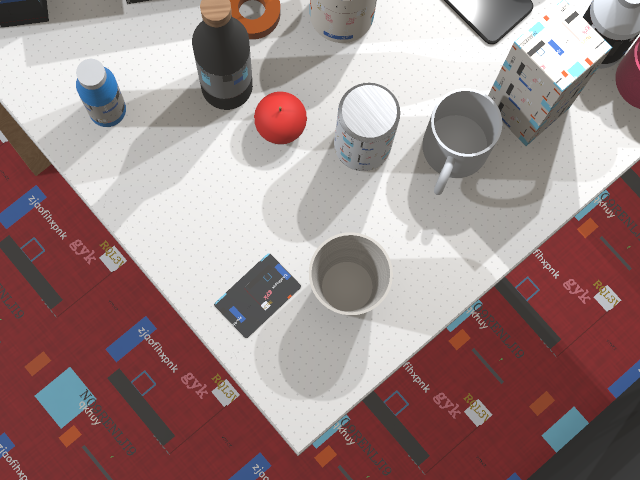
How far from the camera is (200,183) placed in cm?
140.6

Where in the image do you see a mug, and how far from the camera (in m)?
(461, 132), 1.423 m

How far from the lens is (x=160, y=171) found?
1.41 m

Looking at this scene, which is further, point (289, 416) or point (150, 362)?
point (150, 362)

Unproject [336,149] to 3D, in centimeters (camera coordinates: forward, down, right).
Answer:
(139.9, -10.2, 1.9)

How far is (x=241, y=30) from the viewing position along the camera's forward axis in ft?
4.20

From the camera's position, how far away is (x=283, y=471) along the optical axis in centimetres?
223.2

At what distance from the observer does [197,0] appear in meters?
1.45

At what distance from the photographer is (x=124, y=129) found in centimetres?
141.8

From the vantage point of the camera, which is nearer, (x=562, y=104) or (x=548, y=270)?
(x=562, y=104)

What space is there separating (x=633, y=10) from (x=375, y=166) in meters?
0.33

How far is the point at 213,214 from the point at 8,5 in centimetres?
32.7

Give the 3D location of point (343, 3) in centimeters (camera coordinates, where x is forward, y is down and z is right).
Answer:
(132.7, -25.4, 2.5)

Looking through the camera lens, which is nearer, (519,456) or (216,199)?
(216,199)

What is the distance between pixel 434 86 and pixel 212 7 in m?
0.34

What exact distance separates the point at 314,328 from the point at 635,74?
456mm

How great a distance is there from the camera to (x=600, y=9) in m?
1.34

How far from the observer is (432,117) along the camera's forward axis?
1.34m
